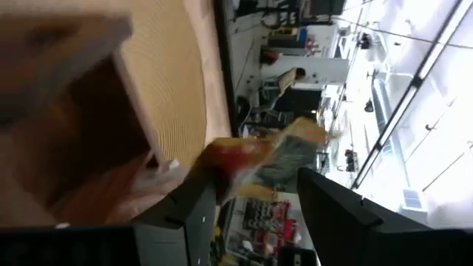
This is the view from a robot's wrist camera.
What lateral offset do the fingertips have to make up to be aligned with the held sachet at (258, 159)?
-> left by 0.2 centimeters
